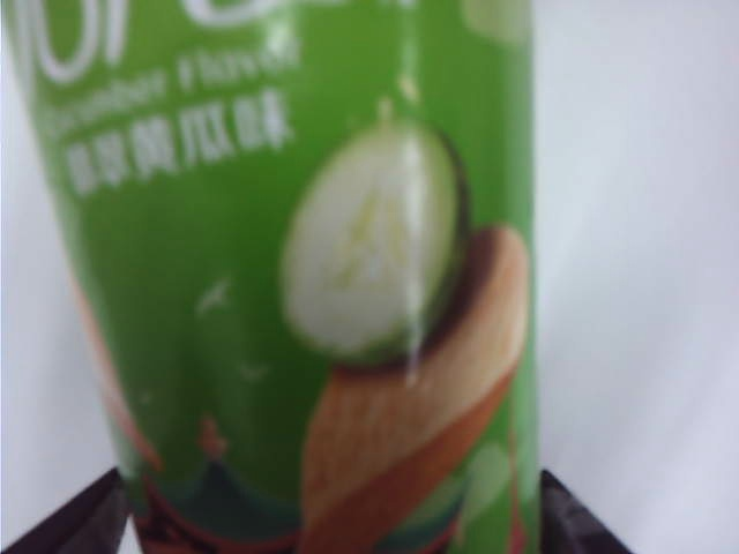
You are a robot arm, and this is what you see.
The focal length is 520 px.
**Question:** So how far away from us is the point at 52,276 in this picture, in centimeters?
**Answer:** Approx. 12.4 centimetres

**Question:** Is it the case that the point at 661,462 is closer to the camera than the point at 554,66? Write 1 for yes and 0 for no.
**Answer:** 0

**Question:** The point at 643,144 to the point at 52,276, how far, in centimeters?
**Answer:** Approx. 13.8 centimetres

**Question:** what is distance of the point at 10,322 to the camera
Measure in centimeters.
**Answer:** Approx. 12.7 centimetres

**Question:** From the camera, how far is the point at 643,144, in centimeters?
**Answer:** Approx. 11.6 centimetres

